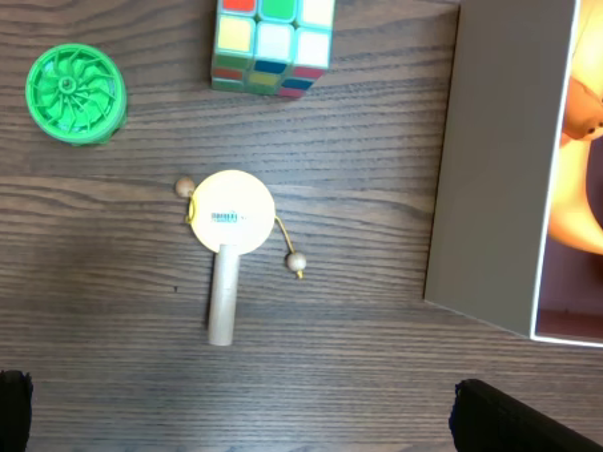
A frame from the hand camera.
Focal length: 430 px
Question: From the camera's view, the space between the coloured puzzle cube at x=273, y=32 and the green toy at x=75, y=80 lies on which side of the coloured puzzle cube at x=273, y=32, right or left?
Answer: Left

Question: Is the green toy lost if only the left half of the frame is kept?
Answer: No

